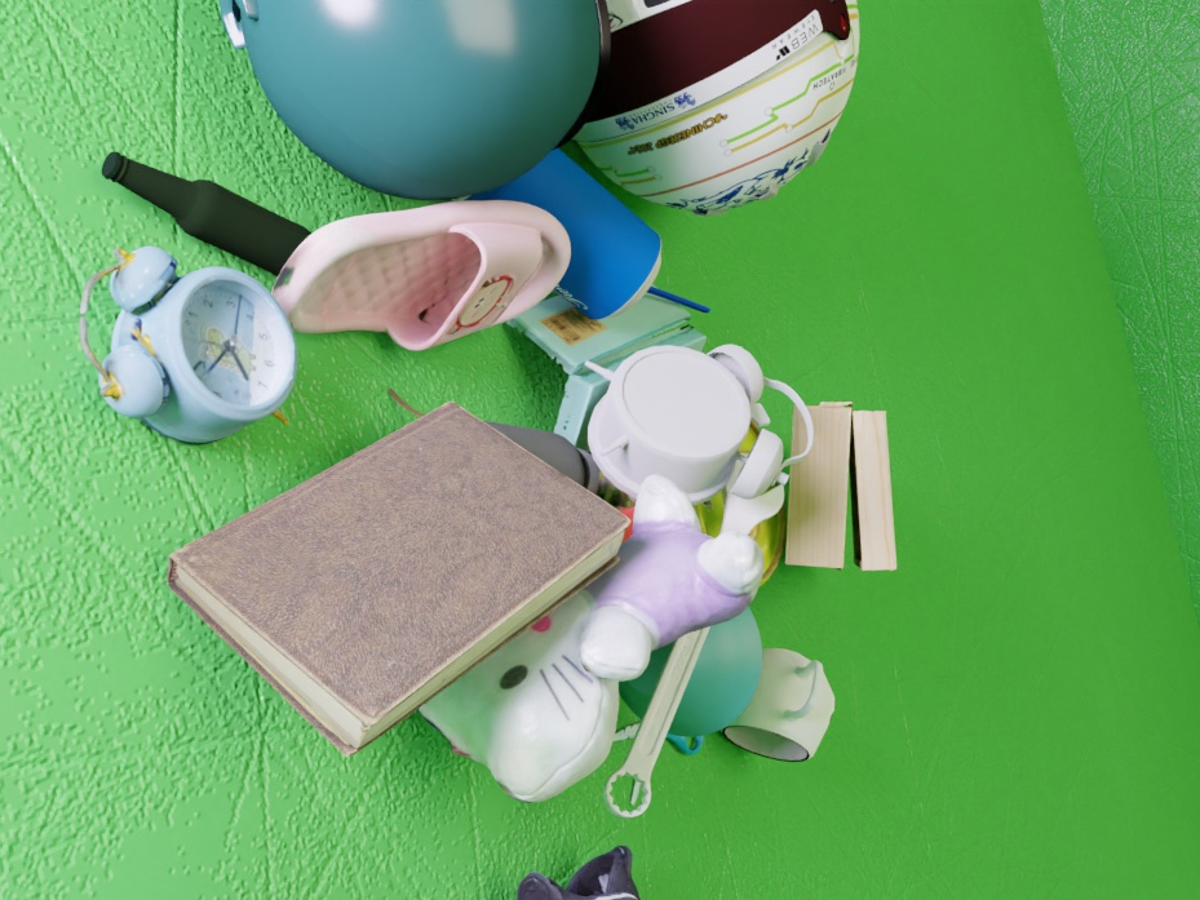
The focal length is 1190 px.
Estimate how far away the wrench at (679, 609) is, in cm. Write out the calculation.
Edge pixels: (739, 492), (611, 812)
Actual size across the view ≈ 22.9 cm
Size in pixels = sqrt((739 - 611)^2 + (812 - 492)^2) = 345 px
Depth = focal length * actual size / size in pixels = 1190 * 22.9 / 345 = 79.0 cm
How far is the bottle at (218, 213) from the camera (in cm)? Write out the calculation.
Edge pixels: (104, 160), (292, 253)
Actual size across the view ≈ 11.5 cm
Size in pixels = sqrt((292 - 104)^2 + (253 - 160)^2) = 210 px
Depth = focal length * actual size / size in pixels = 1190 * 11.5 / 210 = 65.2 cm
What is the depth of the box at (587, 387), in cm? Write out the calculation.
Edge pixels: (552, 430), (691, 325)
Actual size across the view ≈ 13.6 cm
Size in pixels = sqrt((691 - 552)^2 + (430 - 325)^2) = 174 px
Depth = focal length * actual size / size in pixels = 1190 * 13.6 / 174 = 93.0 cm
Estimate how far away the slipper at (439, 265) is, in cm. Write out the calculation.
Edge pixels: (272, 295), (571, 250)
Actual size across the view ≈ 18.5 cm
Size in pixels = sqrt((571 - 272)^2 + (295 - 250)^2) = 302 px
Depth = focal length * actual size / size in pixels = 1190 * 18.5 / 302 = 72.9 cm
